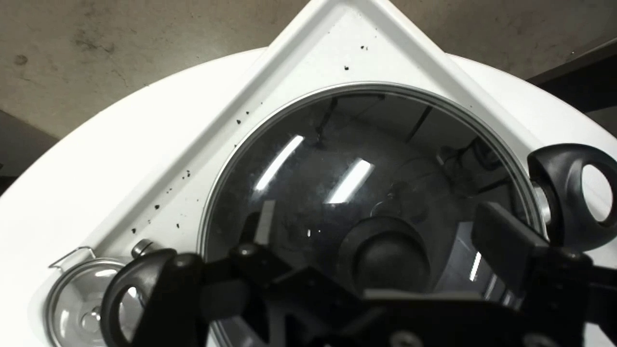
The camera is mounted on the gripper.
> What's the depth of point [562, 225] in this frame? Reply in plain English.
I'd estimate 262 mm.
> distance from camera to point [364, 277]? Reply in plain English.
Depth: 201 mm.
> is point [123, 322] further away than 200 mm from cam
Yes
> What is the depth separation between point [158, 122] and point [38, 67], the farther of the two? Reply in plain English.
Approximately 777 mm.
